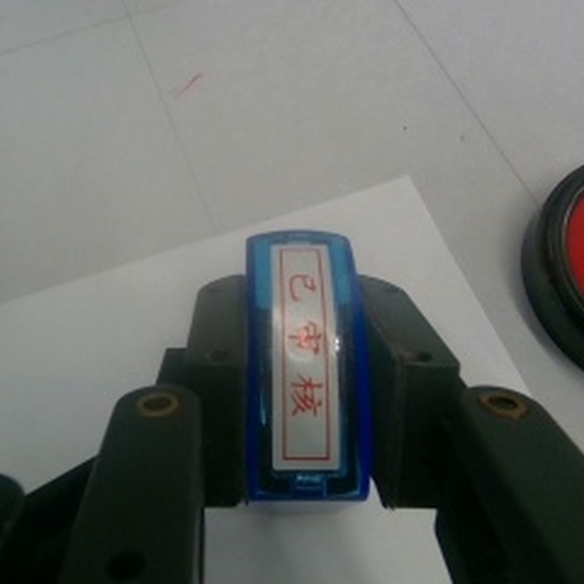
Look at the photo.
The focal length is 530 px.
Input: Estimate the white label's real width, not how big it looks in the image. (Unit: cm)
Output: The white label is roughly 1.1 centimeters across.
Input: Estimate the real-world distance between the blue translucent plastic stamp near (310,446) and the white label near (305,383). (Unit: cm)
Output: From the blue translucent plastic stamp near (310,446) to the white label near (305,383) it is 1.0 centimeters.
Input: The white label length in cm?
Output: The longest side of the white label is approximately 3.9 centimeters.
